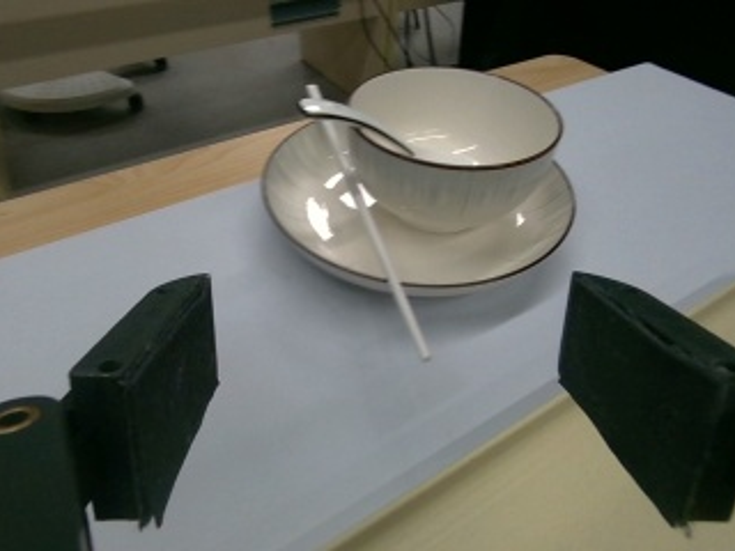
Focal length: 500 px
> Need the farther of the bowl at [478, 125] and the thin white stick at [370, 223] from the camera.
The bowl is further.
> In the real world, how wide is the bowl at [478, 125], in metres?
Somewhere near 0.098 m.
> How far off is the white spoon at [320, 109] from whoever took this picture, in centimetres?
The camera is 23.2 cm from the white spoon at [320, 109].
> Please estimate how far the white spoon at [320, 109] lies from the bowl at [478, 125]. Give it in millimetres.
I'd say 118 mm.
